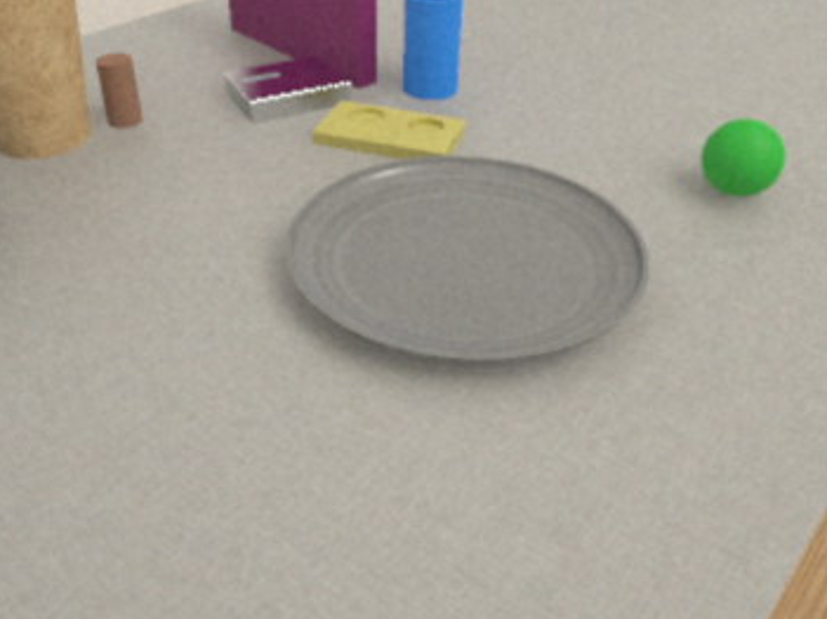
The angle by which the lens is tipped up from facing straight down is 52°.
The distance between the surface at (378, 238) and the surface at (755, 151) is 25.0 centimetres.
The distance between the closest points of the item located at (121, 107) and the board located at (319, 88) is 7.6 centimetres.
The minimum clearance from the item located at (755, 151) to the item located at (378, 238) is 7.9 centimetres.
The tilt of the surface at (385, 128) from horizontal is 6°.
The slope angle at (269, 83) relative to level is 1°.
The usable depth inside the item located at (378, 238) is 1.4 centimetres.
